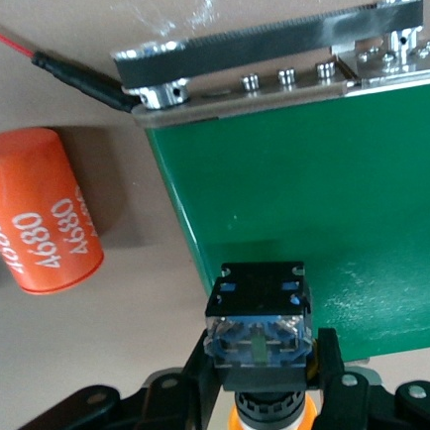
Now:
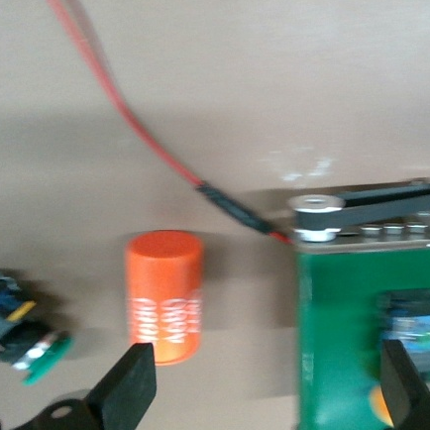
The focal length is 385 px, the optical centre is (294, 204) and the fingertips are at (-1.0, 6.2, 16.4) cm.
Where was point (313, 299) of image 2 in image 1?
[179, 190]
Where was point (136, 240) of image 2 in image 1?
out of view
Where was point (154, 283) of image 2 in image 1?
out of view
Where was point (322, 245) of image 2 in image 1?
[168, 110]
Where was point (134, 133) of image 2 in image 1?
out of view
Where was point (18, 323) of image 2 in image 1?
out of view
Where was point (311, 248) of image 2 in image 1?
[151, 117]
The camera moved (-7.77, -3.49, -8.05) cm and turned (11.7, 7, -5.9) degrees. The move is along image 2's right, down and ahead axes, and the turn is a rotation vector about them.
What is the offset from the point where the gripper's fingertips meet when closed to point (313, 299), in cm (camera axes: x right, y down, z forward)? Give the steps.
In image 1: (179, 190)
Lens distortion: small
With the camera's turn undone = (179, 190) rotated by (-11.7, -7, 5.9) degrees = (122, 255)
Parallax in x = 122 - 313 = -191 px
Pixels from centre = 122 - 294 = -172 px
Depth = (focal length * move right - pixels from centre * move ahead) / parallax = (385 * (-7.77) - (-172) * (-8.05)) / (-191) = (-2991.45 - 1384.6) / (-191) = -4376.05 / (-191) = 22.9 cm
Right of the camera = (x - centre x) * depth / focal length = (313 - 294) * 22.9 / 385 = 1.1 cm
Down from the camera = (y - centre y) * depth / focal length = (299 - 204) * 22.9 / 385 = 5.7 cm
Offset = (right, down, depth) - fingertips = (1.1, 5.7, 22.9) - (-1.0, 6.2, 16.4) = (2.1, -0.5, 6.5) cm
If I closed now, would that point be between the fingertips? no
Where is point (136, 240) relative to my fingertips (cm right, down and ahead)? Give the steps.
In image 1: out of view, so can't triangulate
Depth ~ 25.4 cm
Right of the camera = (x - centre x) * depth / focal length = (136 - 294) * 25.4 / 385 = -10.4 cm
Down from the camera = (y - centre y) * depth / focal length = (240 - 204) * 25.4 / 385 = 2.4 cm
Offset = (right, down, depth) - fingertips = (-10.4, 2.4, 25.4) - (-1.0, 6.2, 16.4) = (-9.4, -3.8, 9.0) cm
If I closed now, would that point be between the fingertips? no
